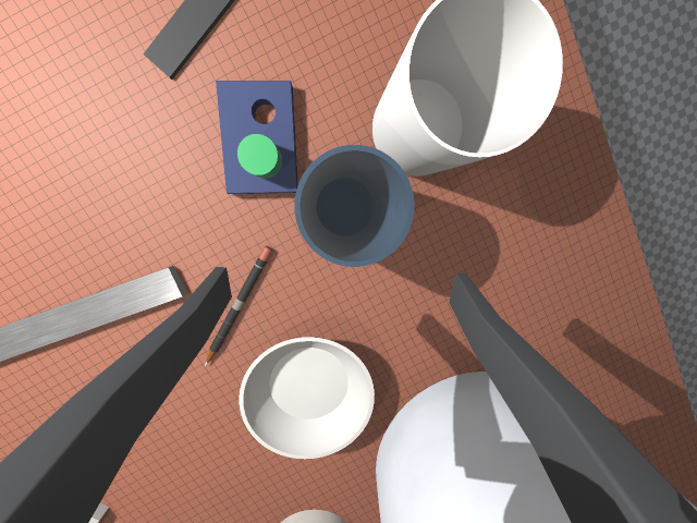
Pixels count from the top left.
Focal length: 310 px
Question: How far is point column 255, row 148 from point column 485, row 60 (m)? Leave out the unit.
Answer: 0.162

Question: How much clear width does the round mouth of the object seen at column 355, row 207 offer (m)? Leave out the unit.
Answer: 0.061

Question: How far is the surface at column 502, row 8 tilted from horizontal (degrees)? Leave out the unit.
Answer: 90

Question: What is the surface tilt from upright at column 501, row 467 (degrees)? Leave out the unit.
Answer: 1

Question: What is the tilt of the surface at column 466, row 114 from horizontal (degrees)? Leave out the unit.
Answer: 88

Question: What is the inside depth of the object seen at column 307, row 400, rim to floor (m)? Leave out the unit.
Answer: 0.024

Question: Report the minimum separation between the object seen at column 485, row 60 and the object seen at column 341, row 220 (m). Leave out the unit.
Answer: 0.017

